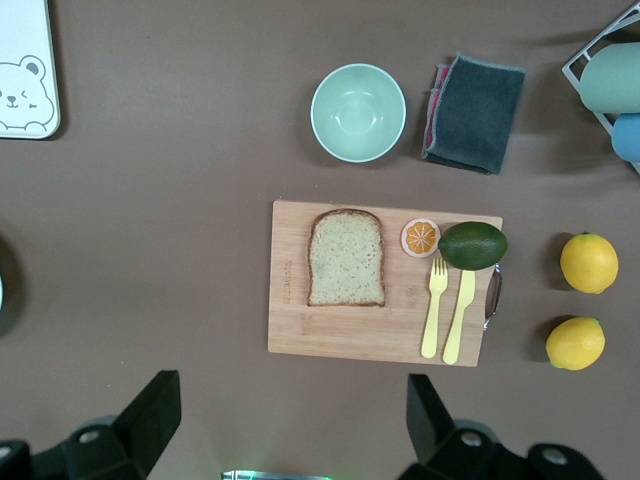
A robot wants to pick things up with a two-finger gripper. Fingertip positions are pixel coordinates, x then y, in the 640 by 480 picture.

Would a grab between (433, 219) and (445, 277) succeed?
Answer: No

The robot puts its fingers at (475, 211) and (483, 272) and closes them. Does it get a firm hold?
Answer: Yes

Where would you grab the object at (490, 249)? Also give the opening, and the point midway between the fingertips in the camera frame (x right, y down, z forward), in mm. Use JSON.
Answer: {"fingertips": [[465, 213], [473, 274]], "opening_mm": 86, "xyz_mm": [201, 4, 526]}

